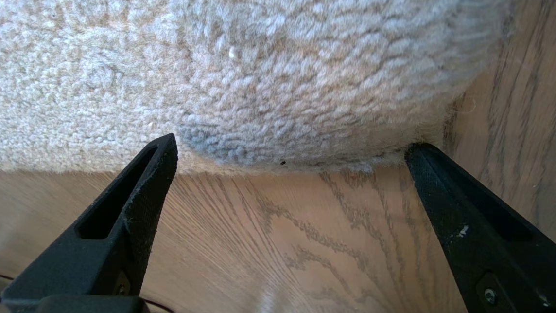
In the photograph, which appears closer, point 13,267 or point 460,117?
point 460,117

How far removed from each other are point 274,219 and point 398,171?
0.288 feet

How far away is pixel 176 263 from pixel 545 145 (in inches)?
11.44

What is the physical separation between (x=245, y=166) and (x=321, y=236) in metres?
0.081

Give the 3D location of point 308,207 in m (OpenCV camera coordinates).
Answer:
(0.018, 0.030, 0.187)

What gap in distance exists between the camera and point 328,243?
218mm

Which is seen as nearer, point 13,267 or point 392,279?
point 392,279

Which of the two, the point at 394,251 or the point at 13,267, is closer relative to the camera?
the point at 394,251

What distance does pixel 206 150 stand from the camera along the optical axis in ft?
0.526

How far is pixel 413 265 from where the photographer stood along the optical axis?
0.223 m

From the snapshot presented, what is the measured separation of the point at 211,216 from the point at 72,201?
11.0 centimetres

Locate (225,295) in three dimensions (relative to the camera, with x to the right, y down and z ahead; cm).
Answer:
(-6.1, 16.0, 35.8)

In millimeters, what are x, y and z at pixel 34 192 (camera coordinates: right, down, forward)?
(-184, 27, 229)

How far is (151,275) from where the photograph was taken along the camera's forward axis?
13.64 inches

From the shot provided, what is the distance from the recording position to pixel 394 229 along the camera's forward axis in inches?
7.48

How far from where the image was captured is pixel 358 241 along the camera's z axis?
0.683 ft

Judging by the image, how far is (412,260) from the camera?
0.218m

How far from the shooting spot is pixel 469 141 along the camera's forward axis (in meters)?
0.129

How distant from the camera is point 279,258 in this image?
0.252 m

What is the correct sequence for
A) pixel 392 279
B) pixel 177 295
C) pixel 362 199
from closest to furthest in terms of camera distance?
1. pixel 362 199
2. pixel 392 279
3. pixel 177 295

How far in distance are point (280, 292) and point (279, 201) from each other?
16.9 centimetres

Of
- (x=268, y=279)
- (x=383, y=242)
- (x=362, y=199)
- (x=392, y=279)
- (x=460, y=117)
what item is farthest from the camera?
(x=268, y=279)

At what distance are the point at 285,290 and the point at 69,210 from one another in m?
0.207
